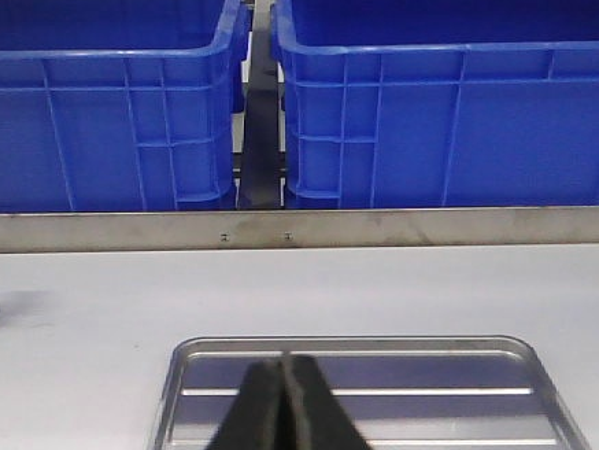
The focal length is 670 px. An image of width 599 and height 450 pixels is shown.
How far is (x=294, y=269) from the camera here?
1.829 ft

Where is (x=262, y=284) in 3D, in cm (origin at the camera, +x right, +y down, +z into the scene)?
(-3.0, 4.8, 53.4)

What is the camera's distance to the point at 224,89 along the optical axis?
54.3 centimetres

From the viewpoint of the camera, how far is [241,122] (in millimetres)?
722

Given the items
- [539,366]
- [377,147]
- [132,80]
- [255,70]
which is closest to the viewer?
[539,366]

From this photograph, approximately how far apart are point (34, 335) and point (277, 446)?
1.404 ft

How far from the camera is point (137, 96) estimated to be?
0.527 m

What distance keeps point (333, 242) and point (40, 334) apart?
25.4 centimetres

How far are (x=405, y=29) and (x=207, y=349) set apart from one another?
477 mm

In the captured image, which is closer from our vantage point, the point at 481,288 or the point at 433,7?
the point at 481,288

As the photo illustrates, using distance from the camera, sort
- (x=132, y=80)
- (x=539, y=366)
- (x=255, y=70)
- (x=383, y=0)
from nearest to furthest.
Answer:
(x=539, y=366), (x=132, y=80), (x=383, y=0), (x=255, y=70)

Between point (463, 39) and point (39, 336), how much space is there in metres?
0.561

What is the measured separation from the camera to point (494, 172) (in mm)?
571

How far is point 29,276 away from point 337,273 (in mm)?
254

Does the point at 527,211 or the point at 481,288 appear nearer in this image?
the point at 481,288

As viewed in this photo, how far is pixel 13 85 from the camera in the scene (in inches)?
20.57

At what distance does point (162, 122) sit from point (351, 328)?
0.225 metres

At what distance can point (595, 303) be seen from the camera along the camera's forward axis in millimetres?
504

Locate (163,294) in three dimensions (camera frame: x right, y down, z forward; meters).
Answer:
(-0.106, 0.054, 0.522)

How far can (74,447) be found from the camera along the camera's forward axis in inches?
14.54

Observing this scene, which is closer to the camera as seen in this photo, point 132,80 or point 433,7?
point 132,80

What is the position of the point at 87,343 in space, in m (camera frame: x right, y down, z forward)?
(-0.147, 0.082, 0.462)

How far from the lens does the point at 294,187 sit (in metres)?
0.589
